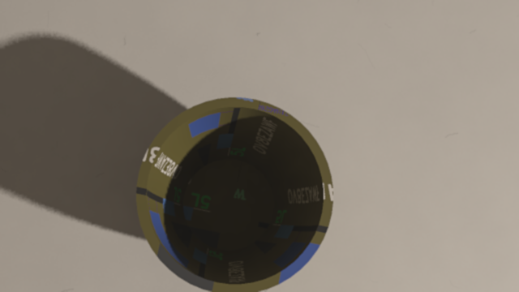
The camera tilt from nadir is 10 deg.
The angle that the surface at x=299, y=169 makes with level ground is 81 deg.
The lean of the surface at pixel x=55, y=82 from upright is 90 deg.
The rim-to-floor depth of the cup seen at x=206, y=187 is 0.062 m.
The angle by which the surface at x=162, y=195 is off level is 78 deg.
